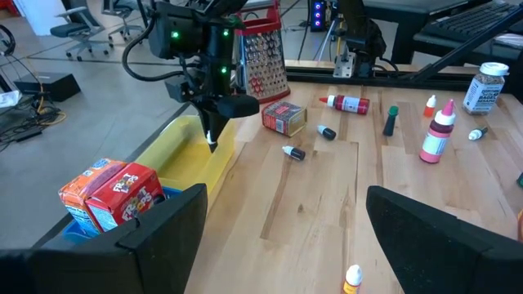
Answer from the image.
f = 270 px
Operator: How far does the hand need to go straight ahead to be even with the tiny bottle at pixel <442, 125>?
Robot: 282 mm
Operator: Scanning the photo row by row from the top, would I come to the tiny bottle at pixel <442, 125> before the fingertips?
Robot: yes
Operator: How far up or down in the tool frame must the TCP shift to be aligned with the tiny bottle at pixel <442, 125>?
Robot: down 42 mm
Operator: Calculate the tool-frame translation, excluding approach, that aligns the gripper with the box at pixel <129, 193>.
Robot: left 165 mm, then down 95 mm
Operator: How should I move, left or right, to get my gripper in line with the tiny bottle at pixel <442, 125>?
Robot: right
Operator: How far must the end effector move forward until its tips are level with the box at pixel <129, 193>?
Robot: 171 mm
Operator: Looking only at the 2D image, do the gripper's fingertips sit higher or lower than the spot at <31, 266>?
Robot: higher
